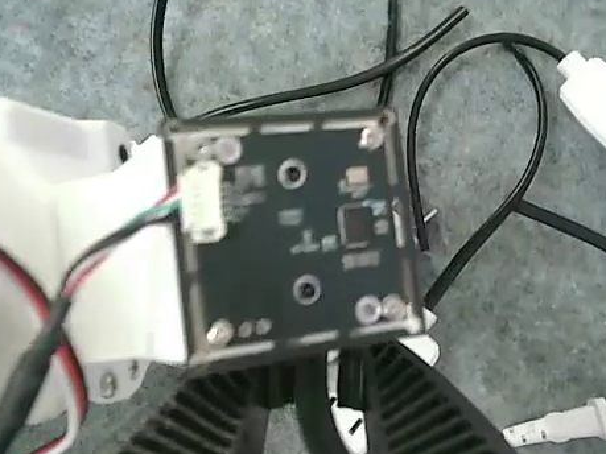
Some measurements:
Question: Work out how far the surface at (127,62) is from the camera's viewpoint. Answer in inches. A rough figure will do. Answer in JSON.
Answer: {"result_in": 10}

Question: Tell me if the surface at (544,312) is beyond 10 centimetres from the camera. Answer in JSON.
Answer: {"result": true}

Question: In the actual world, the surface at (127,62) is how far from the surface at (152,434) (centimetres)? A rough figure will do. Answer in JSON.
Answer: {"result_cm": 20}

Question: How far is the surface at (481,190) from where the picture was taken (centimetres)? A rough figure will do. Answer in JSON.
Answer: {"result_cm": 25}

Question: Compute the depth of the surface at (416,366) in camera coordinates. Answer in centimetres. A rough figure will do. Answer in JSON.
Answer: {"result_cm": 11}

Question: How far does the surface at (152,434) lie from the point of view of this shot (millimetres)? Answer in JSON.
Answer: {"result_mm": 93}

